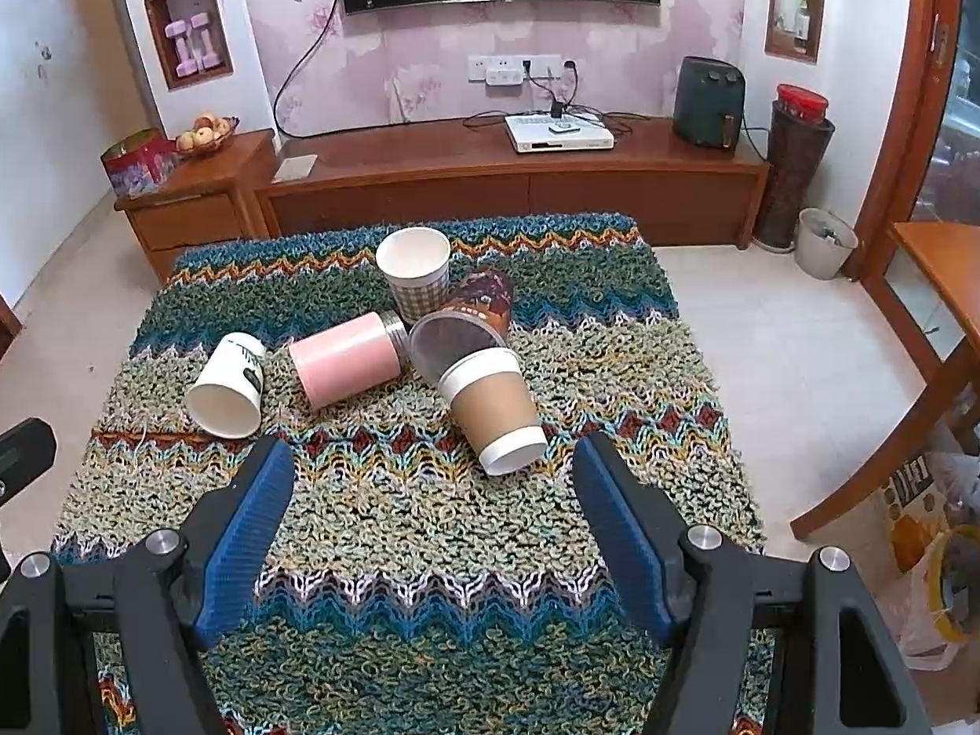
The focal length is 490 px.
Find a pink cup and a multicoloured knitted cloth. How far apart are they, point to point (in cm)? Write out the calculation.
Pink cup: at (355, 356), depth ~ 41.7 cm
Multicoloured knitted cloth: at (434, 622), depth ~ 29.2 cm
Difference in the image plane ~ 19.2 cm
Depth difference = 41.7 - 29.2 = 12.5 cm
Straight-line distance = sqrt(difference in the image plane**2 + depth difference**2) = sqrt(19.2**2 + 12.5**2) = 22.9 cm
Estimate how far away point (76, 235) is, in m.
2.09
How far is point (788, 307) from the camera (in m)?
1.32
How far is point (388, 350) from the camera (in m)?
0.42
